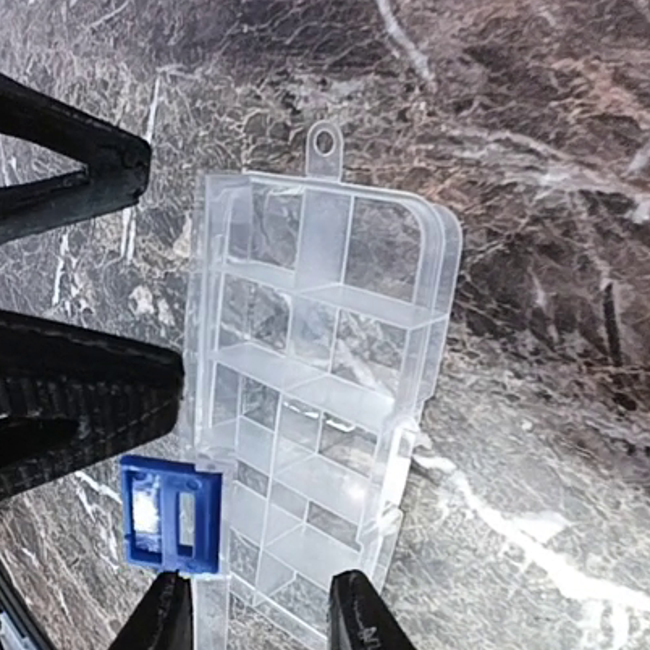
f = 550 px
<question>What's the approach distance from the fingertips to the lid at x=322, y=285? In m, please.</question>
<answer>about 0.075m</answer>
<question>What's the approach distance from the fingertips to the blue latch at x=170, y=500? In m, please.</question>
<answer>about 0.013m</answer>
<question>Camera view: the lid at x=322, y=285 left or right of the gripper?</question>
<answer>right</answer>
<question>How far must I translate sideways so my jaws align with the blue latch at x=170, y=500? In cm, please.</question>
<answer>1.7cm left</answer>
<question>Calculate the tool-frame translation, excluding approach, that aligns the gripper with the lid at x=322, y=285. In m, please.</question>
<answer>0.017m right and 0.031m up</answer>
